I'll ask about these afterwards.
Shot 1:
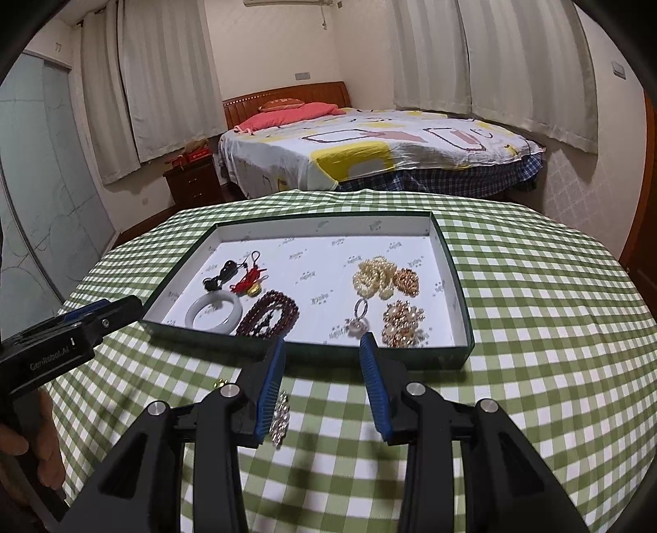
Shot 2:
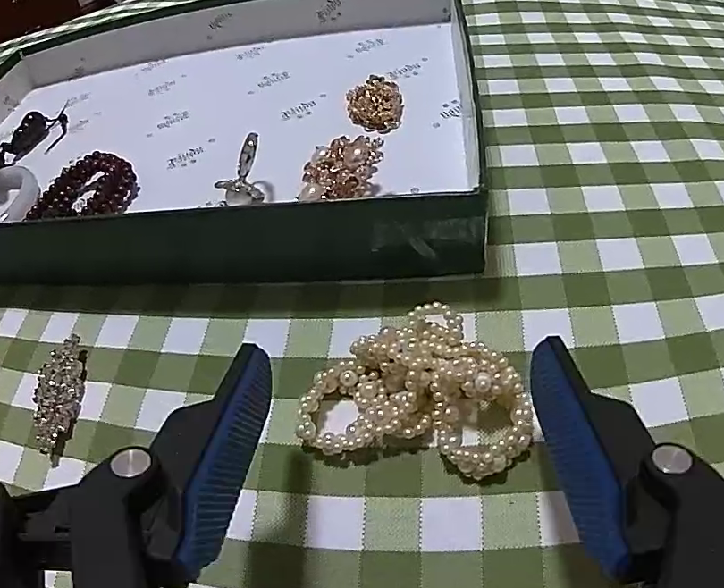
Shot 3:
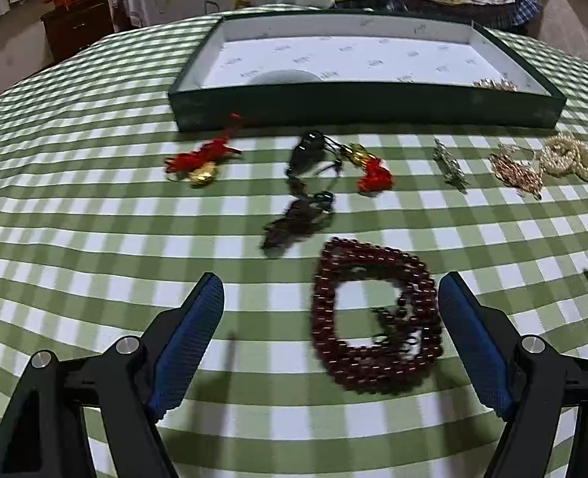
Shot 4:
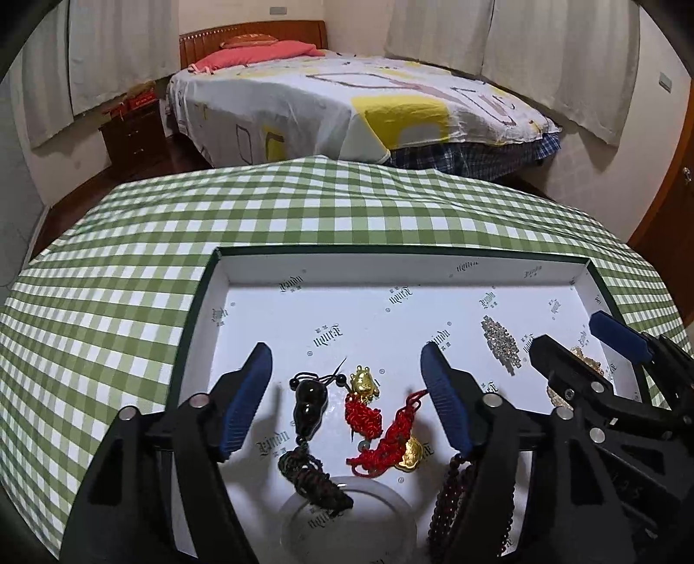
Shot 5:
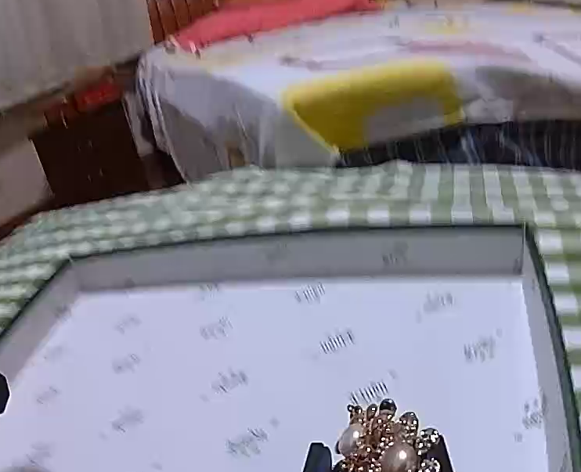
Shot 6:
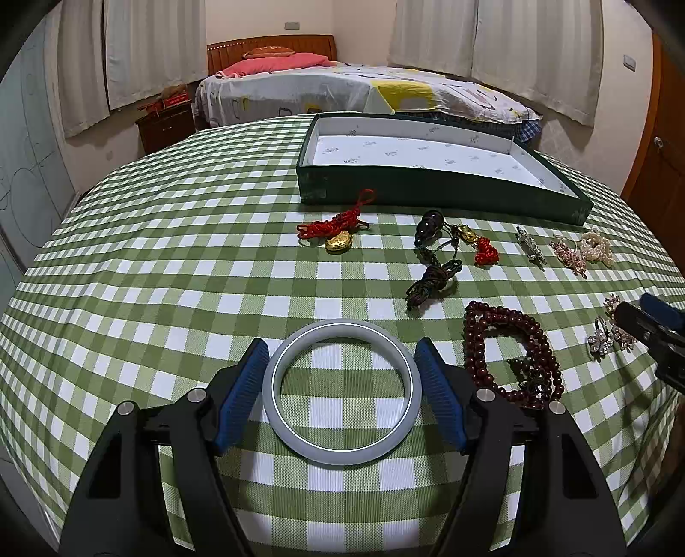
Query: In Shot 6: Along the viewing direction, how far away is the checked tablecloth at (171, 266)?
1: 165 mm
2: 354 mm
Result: 1
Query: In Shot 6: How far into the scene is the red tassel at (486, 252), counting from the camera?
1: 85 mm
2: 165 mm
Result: 2
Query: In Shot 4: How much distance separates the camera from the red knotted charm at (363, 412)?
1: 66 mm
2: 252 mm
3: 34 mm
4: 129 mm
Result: 4
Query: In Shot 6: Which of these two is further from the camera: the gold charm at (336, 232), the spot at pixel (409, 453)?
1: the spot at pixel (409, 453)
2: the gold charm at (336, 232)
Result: 2
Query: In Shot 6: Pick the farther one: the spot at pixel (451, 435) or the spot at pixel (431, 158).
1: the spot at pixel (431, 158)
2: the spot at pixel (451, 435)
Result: 1
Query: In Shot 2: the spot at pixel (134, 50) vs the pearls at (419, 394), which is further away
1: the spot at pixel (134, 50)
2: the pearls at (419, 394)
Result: 1
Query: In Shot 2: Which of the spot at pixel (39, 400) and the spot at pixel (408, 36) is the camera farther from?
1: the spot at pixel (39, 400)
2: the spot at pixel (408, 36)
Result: 2
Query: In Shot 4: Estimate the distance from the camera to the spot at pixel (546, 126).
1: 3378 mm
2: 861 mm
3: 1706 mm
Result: 2
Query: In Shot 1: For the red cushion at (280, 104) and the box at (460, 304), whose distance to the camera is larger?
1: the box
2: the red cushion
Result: 2
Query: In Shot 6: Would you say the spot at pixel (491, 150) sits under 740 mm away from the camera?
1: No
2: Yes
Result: 2
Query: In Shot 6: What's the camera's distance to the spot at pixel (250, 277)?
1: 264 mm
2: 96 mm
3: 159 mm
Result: 3
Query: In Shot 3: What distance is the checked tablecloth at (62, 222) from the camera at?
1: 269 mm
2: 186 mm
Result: 2
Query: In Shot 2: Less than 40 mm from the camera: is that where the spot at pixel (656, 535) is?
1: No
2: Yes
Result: 1
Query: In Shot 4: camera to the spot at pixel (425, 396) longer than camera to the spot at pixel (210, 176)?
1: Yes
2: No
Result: 2
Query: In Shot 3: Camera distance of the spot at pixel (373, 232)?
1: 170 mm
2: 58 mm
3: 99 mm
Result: 1
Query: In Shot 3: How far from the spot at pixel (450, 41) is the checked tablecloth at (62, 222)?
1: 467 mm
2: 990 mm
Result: 1
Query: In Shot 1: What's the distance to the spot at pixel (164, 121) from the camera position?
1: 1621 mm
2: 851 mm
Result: 1
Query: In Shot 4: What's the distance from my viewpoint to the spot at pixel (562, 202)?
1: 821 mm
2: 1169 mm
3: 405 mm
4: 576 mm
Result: 2
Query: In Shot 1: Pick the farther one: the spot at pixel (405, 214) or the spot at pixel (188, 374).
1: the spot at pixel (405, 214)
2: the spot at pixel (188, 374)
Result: 1
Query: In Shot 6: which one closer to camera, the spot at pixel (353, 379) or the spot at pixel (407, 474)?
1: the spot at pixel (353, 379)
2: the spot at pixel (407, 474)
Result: 2
